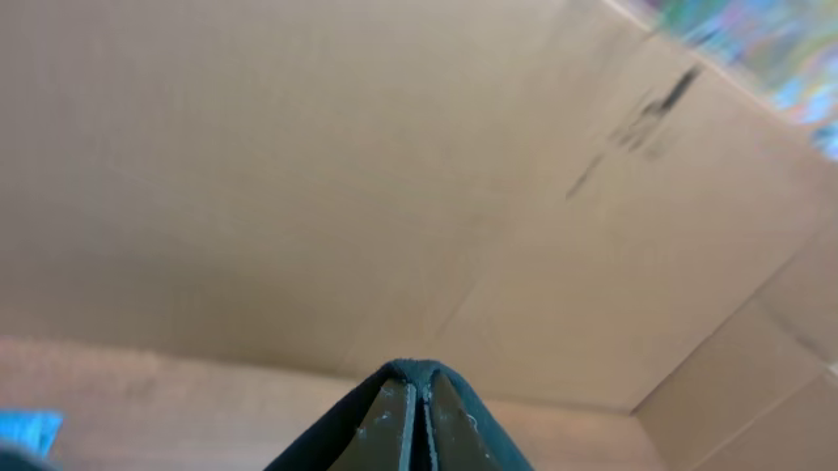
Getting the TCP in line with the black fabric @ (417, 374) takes zero centimetres right and one centimetre up.
